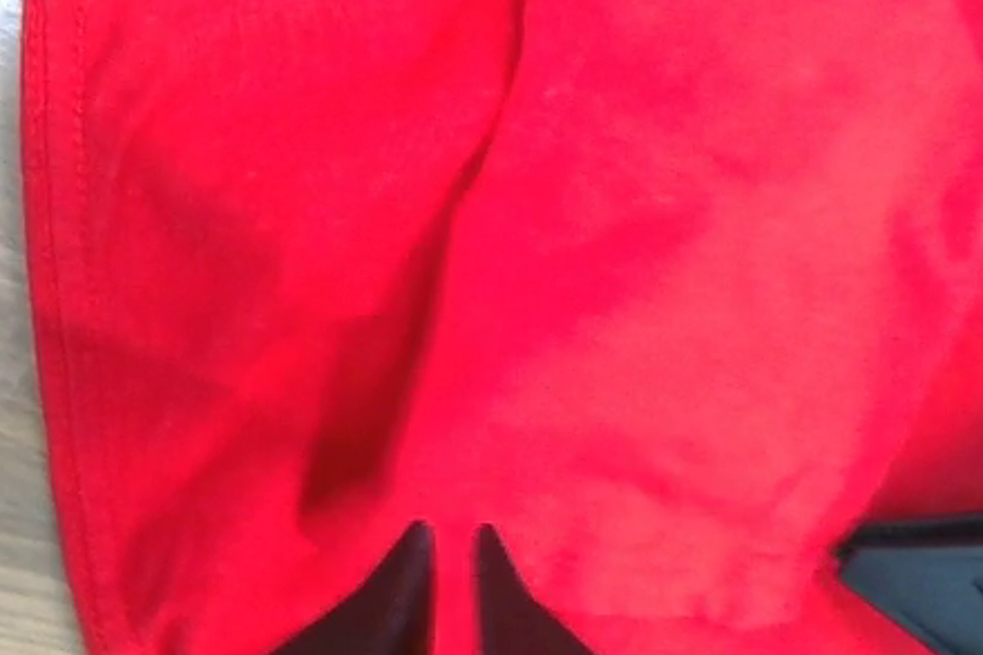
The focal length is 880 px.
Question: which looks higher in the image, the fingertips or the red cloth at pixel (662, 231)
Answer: The red cloth at pixel (662, 231).

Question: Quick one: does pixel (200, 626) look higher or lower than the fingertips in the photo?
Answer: Lower.

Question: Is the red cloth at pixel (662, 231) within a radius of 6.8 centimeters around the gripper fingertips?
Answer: No.

